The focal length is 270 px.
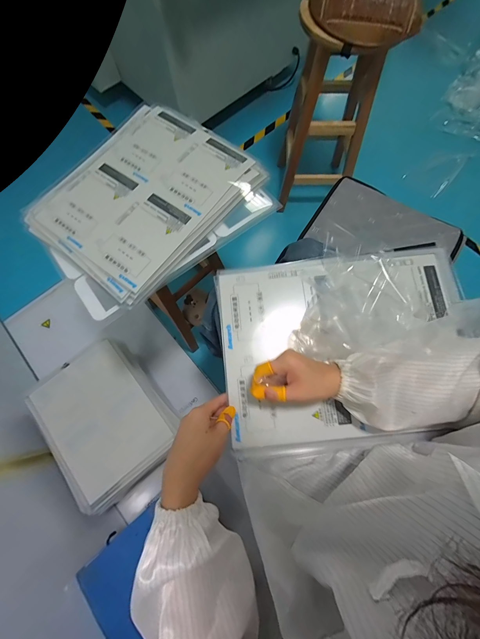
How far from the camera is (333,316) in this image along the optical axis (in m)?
0.437

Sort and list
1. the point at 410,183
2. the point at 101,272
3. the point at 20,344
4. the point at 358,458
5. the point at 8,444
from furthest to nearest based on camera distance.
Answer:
the point at 410,183, the point at 20,344, the point at 8,444, the point at 101,272, the point at 358,458

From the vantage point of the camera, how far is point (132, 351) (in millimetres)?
1007

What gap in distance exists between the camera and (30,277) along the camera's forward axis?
1345 mm

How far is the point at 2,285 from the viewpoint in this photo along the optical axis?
1.248 metres

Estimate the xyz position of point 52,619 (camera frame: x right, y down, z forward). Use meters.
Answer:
(-0.407, 0.650, 0.581)

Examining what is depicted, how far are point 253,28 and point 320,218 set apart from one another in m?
1.107

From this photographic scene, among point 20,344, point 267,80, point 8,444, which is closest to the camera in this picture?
point 8,444

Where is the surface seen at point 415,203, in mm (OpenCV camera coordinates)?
(1116, -738, 1703)

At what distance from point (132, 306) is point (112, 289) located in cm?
4.7

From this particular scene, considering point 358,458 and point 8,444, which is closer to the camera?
point 358,458

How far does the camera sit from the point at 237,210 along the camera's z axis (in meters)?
0.748

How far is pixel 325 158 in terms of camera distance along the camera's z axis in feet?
4.287

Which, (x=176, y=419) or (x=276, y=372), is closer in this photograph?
(x=276, y=372)

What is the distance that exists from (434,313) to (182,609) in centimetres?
49.8

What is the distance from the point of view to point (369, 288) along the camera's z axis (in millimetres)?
441

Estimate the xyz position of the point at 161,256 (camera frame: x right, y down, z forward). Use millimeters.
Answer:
(-145, -116, 494)

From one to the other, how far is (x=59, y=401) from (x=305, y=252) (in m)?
0.825

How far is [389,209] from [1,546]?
3.914 feet

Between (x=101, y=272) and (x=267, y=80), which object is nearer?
(x=101, y=272)

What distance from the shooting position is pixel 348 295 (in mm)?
446

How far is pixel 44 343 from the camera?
1.114m

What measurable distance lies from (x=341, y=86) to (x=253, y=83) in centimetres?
62.1
